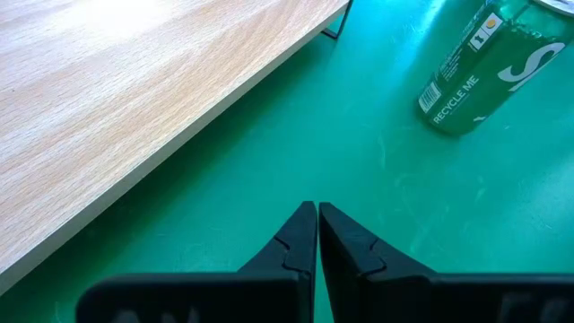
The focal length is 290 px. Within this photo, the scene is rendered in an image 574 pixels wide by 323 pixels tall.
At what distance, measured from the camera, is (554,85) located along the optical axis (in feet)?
1.28

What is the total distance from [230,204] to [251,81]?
0.09m

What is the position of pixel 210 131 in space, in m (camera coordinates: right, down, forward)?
(-0.062, -0.026, 0.227)

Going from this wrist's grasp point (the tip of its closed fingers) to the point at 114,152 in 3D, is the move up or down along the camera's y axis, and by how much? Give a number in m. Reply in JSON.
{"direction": "up", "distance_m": 0.025}

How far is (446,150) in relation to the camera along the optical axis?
27.3cm

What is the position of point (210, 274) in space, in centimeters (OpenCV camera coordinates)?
(-1.0, 1.4, 3.6)

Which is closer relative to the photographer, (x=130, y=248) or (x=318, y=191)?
(x=130, y=248)

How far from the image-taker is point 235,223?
0.19 metres

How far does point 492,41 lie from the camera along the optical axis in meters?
0.21

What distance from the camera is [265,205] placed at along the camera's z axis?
200mm

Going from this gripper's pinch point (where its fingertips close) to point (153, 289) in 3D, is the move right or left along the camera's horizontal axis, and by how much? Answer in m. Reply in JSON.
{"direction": "left", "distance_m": 0.027}

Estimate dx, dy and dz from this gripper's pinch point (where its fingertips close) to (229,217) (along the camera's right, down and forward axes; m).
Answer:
(-0.050, 0.016, 0.080)

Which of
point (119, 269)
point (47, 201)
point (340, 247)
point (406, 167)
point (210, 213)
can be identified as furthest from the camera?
point (406, 167)

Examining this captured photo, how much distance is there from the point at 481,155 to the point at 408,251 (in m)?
0.14

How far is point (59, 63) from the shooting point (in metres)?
0.17

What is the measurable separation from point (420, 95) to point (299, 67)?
127 millimetres

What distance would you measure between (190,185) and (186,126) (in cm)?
4.9

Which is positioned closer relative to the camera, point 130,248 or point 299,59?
point 130,248

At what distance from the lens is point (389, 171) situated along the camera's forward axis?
9.52 inches

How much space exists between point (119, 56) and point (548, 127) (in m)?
0.43

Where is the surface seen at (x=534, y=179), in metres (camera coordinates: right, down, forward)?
(0.235, 0.015, 0.275)

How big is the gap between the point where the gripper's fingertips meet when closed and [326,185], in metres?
0.11

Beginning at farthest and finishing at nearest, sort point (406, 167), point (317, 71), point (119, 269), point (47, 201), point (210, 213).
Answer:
point (317, 71), point (406, 167), point (210, 213), point (119, 269), point (47, 201)

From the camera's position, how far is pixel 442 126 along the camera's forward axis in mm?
278

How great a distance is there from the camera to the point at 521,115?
33.3cm

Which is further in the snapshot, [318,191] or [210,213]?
[318,191]

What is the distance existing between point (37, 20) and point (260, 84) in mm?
162
